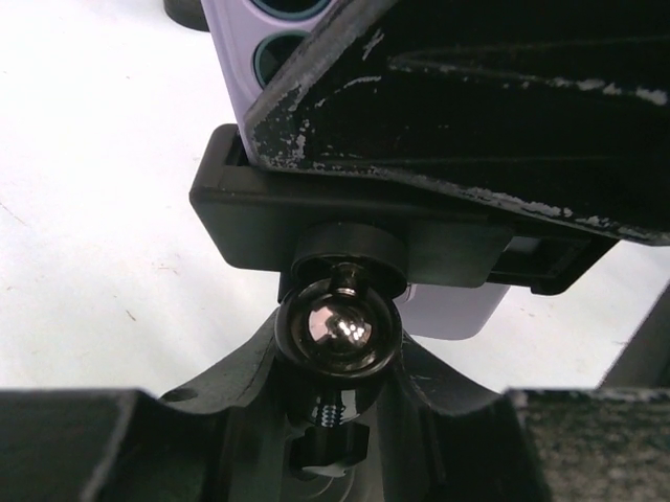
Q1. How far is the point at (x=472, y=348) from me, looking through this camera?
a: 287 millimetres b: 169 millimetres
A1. a

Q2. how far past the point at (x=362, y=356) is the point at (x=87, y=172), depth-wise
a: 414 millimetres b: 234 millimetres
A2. b

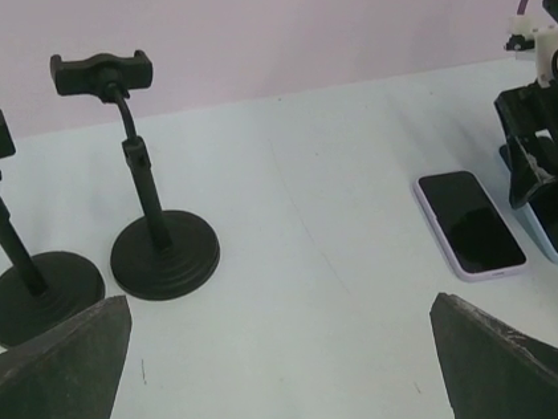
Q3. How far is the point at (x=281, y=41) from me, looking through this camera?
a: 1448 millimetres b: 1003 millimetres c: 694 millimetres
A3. c

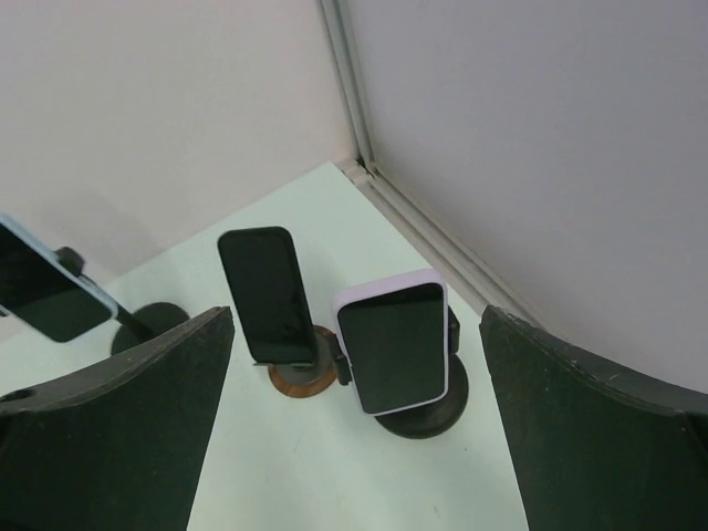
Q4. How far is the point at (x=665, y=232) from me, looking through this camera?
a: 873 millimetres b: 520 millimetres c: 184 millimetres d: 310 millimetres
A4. d

